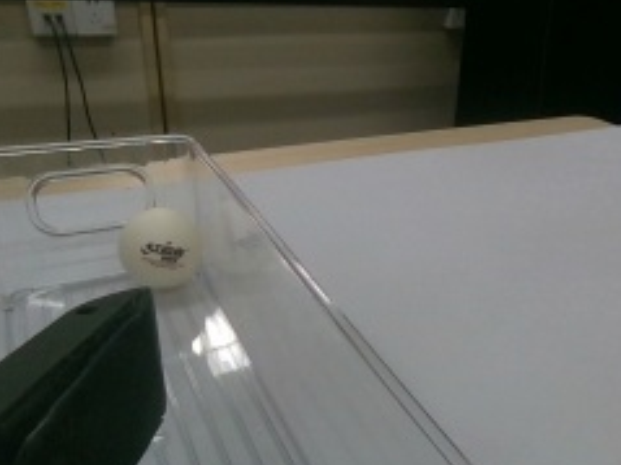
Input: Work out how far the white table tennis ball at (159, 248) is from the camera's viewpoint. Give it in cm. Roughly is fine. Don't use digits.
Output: twenty-seven centimetres
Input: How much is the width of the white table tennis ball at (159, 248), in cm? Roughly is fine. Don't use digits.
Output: four centimetres
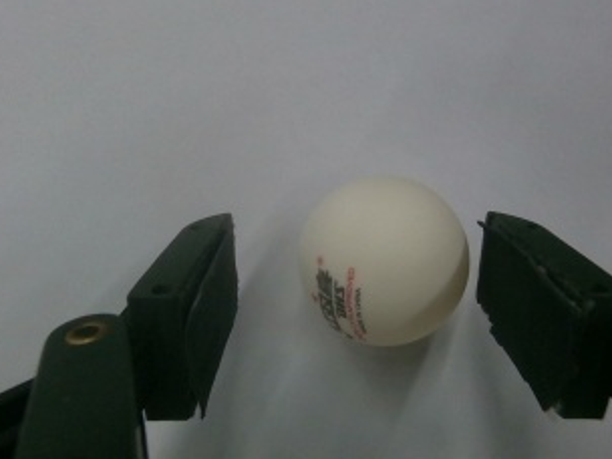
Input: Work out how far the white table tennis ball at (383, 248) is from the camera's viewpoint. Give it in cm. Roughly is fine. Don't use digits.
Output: nine centimetres
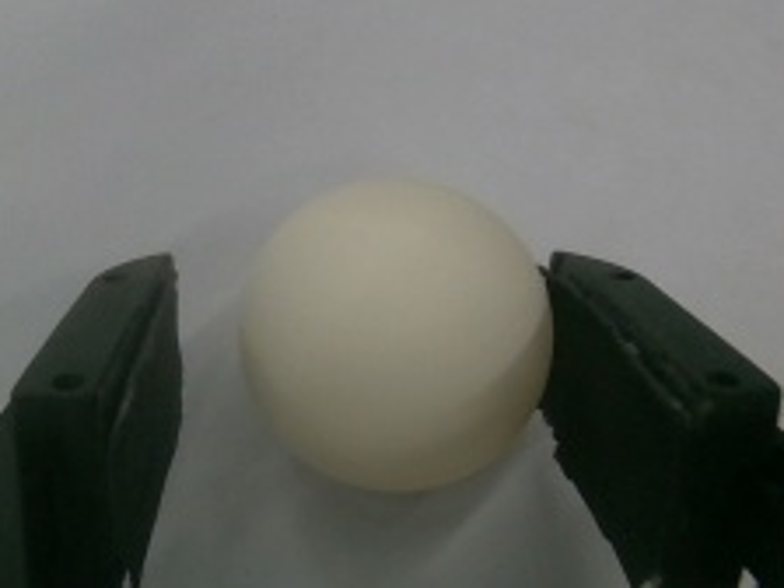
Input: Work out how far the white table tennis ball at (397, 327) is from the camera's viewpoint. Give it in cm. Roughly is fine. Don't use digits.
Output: eight centimetres
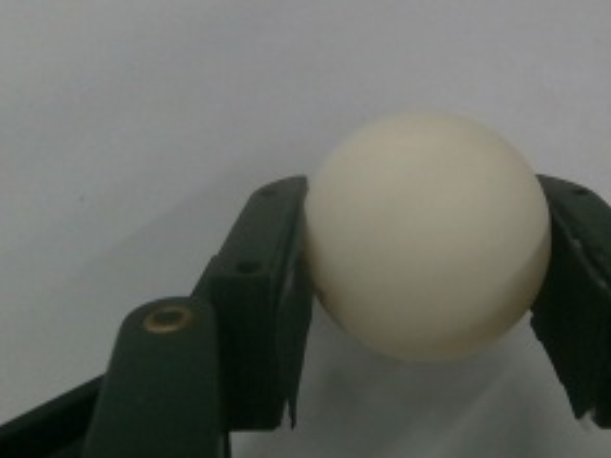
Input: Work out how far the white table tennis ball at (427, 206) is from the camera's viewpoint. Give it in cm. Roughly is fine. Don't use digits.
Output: seven centimetres
